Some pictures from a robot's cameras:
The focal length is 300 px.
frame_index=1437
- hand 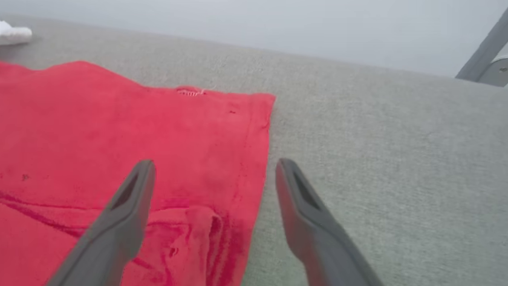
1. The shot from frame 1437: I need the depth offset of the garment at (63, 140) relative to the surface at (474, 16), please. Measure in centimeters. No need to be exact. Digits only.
-20
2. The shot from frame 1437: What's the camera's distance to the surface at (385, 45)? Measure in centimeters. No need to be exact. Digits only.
47
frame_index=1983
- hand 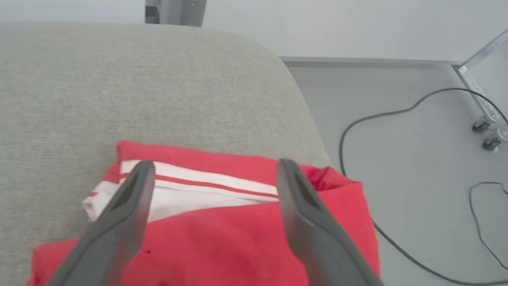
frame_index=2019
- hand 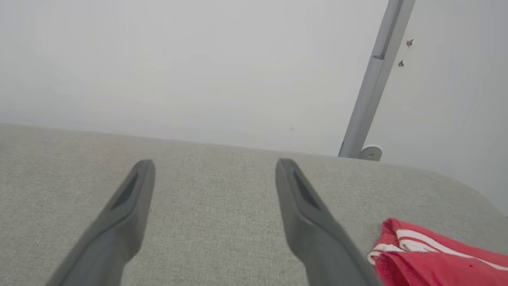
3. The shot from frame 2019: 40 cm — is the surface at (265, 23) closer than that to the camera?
No
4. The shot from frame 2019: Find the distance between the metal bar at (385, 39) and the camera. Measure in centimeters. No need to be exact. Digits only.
55
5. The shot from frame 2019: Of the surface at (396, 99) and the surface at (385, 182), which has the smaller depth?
surface at (385, 182)
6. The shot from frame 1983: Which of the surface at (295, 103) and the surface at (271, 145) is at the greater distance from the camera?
surface at (295, 103)
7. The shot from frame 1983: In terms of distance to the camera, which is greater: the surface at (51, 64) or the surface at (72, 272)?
surface at (51, 64)
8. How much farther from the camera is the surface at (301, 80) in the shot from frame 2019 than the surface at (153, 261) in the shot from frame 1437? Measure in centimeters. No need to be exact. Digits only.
39
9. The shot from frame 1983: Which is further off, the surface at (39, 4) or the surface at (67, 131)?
surface at (39, 4)
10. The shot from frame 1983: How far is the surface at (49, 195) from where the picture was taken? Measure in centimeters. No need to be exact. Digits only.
20
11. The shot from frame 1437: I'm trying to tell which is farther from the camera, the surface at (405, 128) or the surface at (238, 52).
surface at (238, 52)
